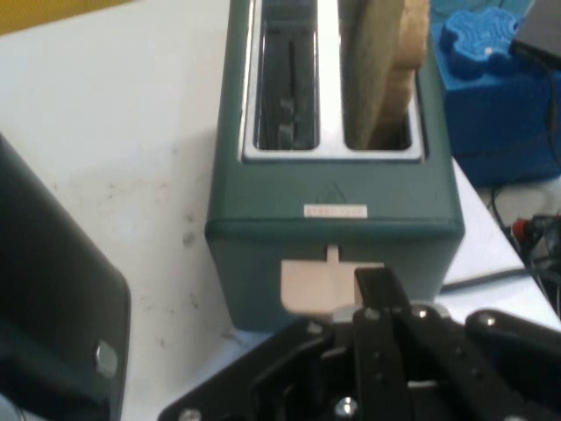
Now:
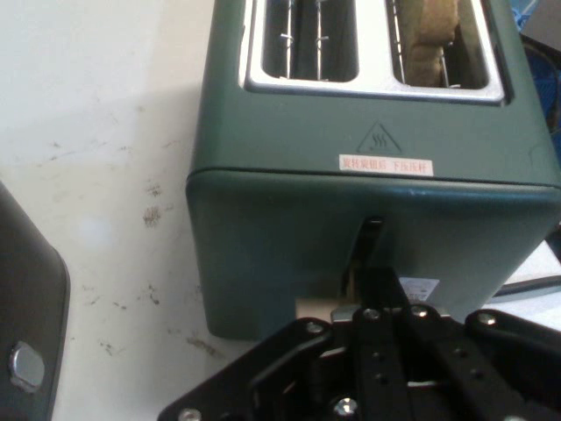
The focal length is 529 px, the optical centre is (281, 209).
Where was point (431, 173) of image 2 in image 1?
[366, 215]
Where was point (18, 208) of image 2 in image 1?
[91, 243]
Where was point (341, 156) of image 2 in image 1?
[305, 206]
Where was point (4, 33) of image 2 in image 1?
[63, 95]
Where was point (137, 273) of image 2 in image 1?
[180, 284]
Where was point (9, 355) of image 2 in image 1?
[93, 350]
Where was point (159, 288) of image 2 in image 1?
[197, 296]
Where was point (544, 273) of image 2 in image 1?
[507, 268]
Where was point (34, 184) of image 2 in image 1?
[97, 219]
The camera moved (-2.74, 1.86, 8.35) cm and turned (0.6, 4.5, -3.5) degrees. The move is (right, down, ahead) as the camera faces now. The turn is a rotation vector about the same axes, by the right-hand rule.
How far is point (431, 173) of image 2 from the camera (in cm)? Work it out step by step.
Same point in image 1: (366, 215)
Lens distortion: small
Without the rotation = (366, 215) rotated by (-0.6, -4.5, 3.5) degrees = (323, 224)
Shift in x = 323 - 431 = -108 px
Pixels from centre = 323 - 281 = 42 px
Depth = (focal length * move right - pixels from centre * move ahead) / shift = (529 * (-2.74) - 42 * 8.35) / (-108) = (-1449.46 - 350.7) / (-108) = -1800.16 / (-108) = 16.7 cm
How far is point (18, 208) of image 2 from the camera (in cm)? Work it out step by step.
Same point in image 1: (91, 243)
Lens distortion: small
Without the rotation = (91, 243) rotated by (-0.6, -4.5, 3.5) degrees = (41, 236)
Shift in y = 236 - 208 = 28 px
Pixels from centre = 236 - 209 = 27 px
Depth = (focal length * move down - pixels from centre * move ahead) / shift = (529 * 1.86 - 27 * 8.35) / 28 = (983.94 - 225.45) / 28 = 758.49 / 28 = 27.1 cm
